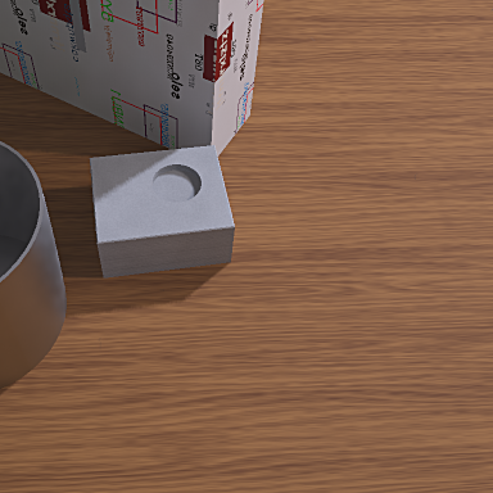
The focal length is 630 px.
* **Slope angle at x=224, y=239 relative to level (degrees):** 90
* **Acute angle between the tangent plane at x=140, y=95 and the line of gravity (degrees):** 0
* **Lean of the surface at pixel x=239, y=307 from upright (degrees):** 90
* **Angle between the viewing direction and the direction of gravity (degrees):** 35
